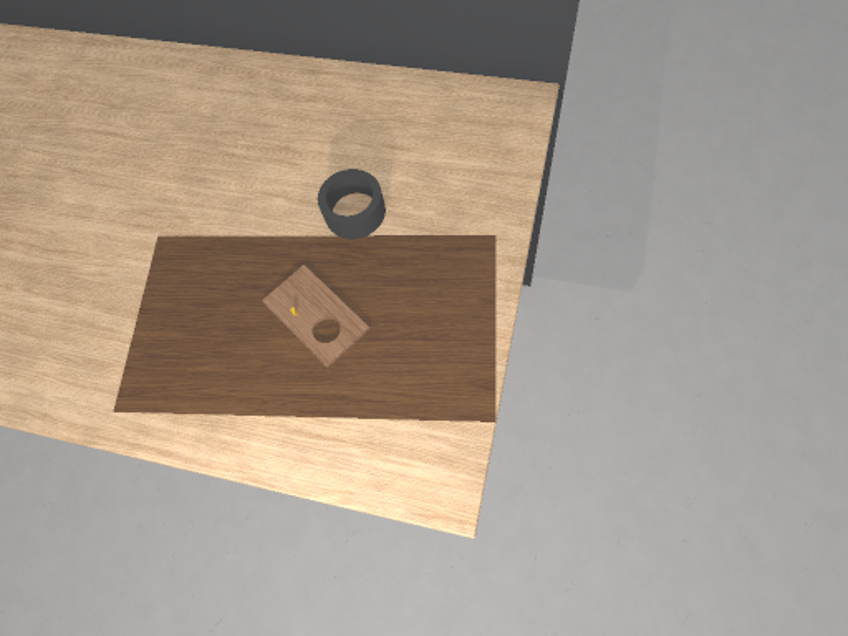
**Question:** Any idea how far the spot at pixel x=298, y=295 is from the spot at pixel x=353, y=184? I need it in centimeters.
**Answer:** About 21.0 cm.

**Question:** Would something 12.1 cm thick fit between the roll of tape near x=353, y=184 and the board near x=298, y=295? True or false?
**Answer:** False.

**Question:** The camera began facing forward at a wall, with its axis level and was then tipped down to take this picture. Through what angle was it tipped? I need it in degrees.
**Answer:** About 66 degrees.

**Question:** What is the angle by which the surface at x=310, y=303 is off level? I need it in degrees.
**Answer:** About 0 degrees.

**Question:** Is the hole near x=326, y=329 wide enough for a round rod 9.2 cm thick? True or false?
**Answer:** False.

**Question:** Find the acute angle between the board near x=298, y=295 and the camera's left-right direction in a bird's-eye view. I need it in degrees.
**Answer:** About 46 degrees.

